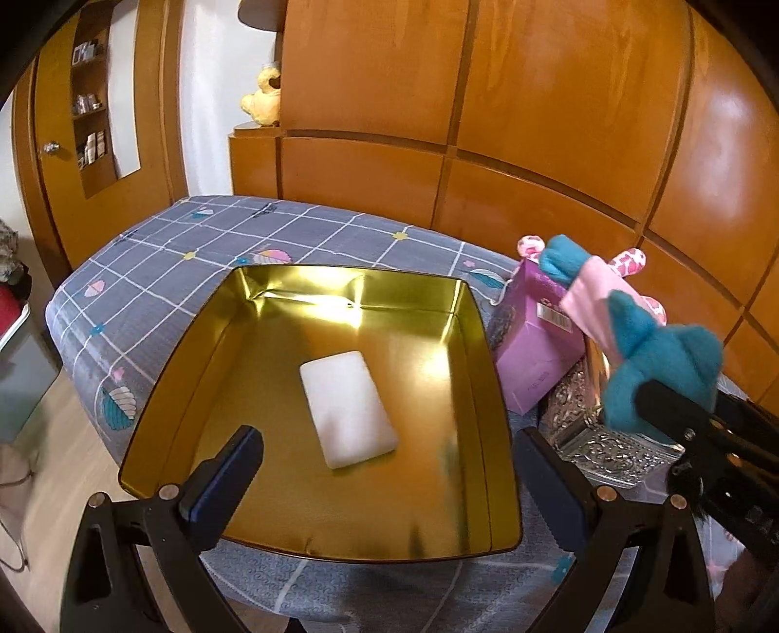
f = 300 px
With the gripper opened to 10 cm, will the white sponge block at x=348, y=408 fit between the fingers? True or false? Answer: True.
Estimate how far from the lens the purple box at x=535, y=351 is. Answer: Approx. 21.7 cm.
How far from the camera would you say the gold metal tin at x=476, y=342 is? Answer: Approx. 28.3 cm.
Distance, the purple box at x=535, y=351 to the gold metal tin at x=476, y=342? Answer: Approx. 7.3 cm.
